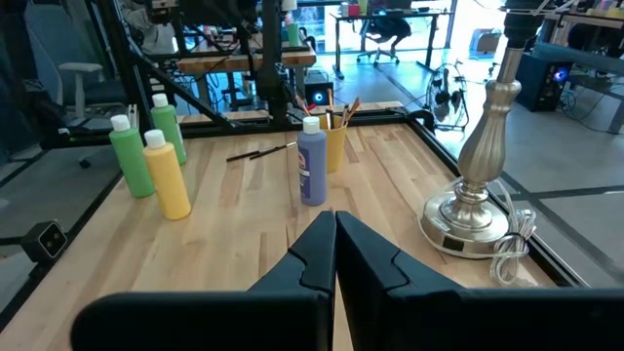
Does the purple bottle surpass 3 inches in width? Answer yes or no. Answer: No
Which is nearer in depth, the purple bottle or the yellow cup? Answer: purple bottle
